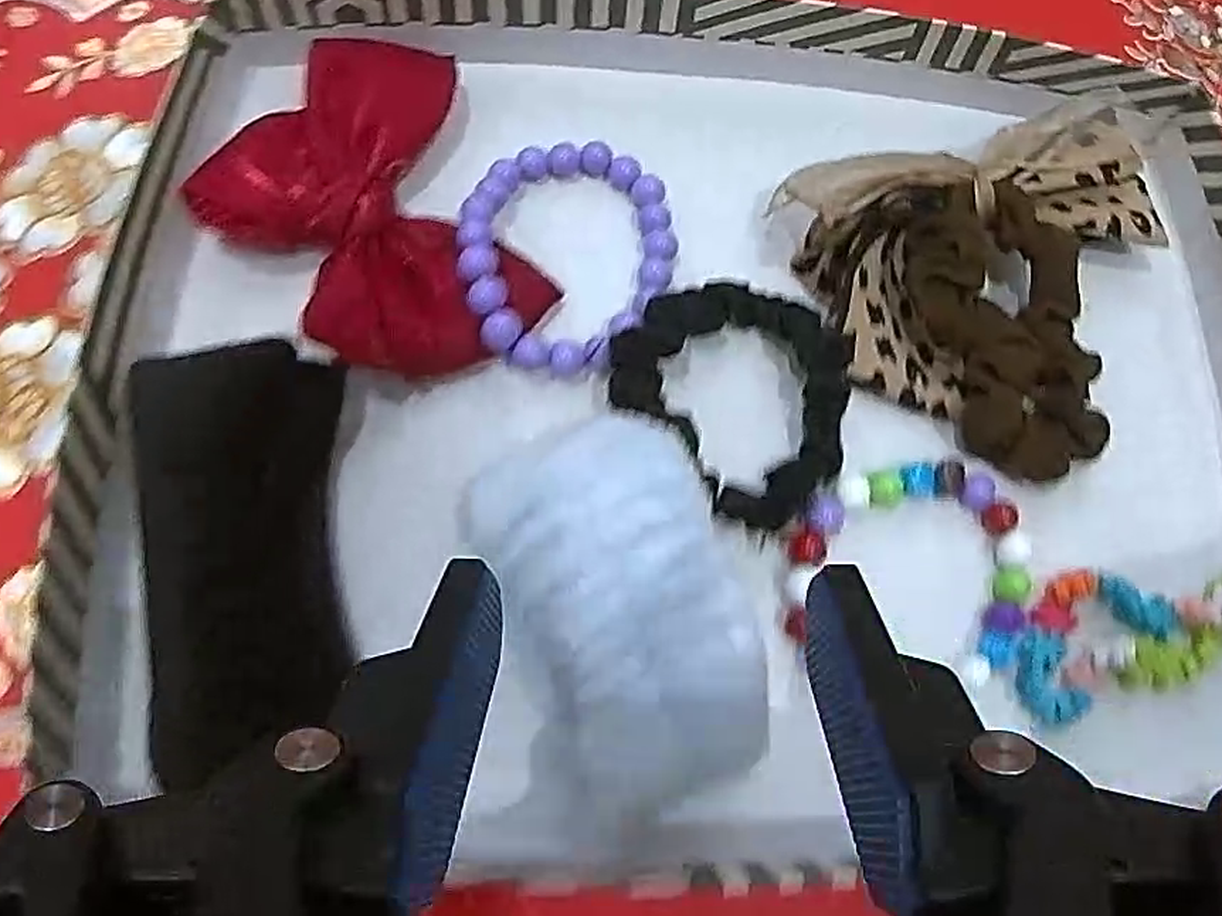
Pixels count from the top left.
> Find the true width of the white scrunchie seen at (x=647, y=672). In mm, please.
46 mm.
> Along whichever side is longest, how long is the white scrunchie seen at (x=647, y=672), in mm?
79 mm.
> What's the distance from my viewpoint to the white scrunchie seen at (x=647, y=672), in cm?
16.4 cm.
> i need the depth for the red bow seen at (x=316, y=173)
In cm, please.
21.7 cm.
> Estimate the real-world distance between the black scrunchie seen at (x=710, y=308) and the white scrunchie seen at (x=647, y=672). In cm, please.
9.7 cm.
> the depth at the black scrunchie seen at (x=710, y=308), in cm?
22.2 cm.
